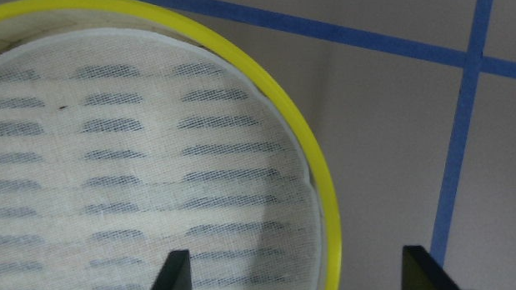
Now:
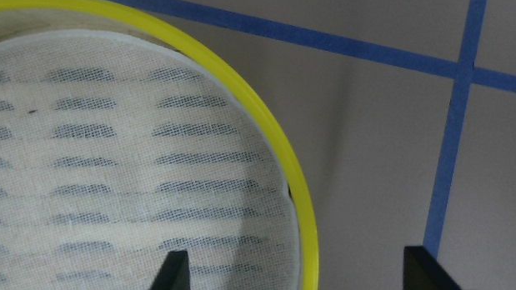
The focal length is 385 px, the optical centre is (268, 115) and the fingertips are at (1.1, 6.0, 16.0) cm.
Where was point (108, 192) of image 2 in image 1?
[137, 183]
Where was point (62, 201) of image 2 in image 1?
[93, 192]
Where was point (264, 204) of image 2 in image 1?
[285, 191]
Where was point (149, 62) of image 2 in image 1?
[173, 58]
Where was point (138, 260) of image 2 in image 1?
[167, 246]
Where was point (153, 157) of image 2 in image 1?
[179, 149]
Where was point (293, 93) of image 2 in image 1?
[311, 85]
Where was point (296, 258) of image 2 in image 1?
[317, 242]
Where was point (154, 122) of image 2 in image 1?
[180, 116]
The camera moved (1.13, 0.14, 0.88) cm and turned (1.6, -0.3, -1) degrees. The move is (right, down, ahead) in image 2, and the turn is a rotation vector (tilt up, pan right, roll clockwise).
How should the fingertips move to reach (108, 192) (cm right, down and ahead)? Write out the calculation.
Same point in image 1: (137, 183)
Lens distortion: small
Without the rotation = (137, 183) rotated by (-1.6, 0.3, 1) degrees = (137, 192)
Shift in x = 137 − 108 = 29 px
Pixels from centre = 137 − 268 = -131 px
Depth = (focal length × move right − pixels from centre × move ahead) ÷ shift = (385 × 1.13 − (-131) × 0.88) ÷ 29 = (435.05 − (-115.28)) ÷ 29 = 550.33 ÷ 29 = 19.0 cm
Right of the camera = (x − centre x) × depth ÷ focal length = (108 − 268) × 19.0 ÷ 385 = -7.9 cm
Down from the camera = (y − centre y) × depth ÷ focal length = (192 − 115) × 19.0 ÷ 385 = 3.8 cm
Offset = (right, down, depth) − fingertips = (-7.9, 3.8, 19.0) − (1.1, 6.0, 16.0) = (-9.0, -2.2, 3.0) cm
Is that point where the fingertips would close? no
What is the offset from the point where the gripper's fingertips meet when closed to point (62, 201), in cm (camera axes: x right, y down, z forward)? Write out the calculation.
Same point in image 1: (93, 192)
Lens distortion: small
Without the rotation = (93, 192) rotated by (-1.6, 0.3, 1) degrees = (93, 200)
Shift in x = 93 − 62 = 31 px
Pixels from centre = 93 − 268 = -175 px
Depth = (focal length × move right − pixels from centre × move ahead) ÷ shift = (385 × 1.13 − (-175) × 0.88) ÷ 31 = (435.05 − (-154)) ÷ 31 = 589.05 ÷ 31 = 19.0 cm
Right of the camera = (x − centre x) × depth ÷ focal length = (62 − 268) × 19.0 ÷ 385 = -10.2 cm
Down from the camera = (y − centre y) × depth ÷ focal length = (201 − 115) × 19.0 ÷ 385 = 4.2 cm
Offset = (right, down, depth) − fingertips = (-10.2, 4.2, 19.0) − (1.1, 6.0, 16.0) = (-11.3, -1.8, 3.0) cm
Is that point where the fingertips would close? no
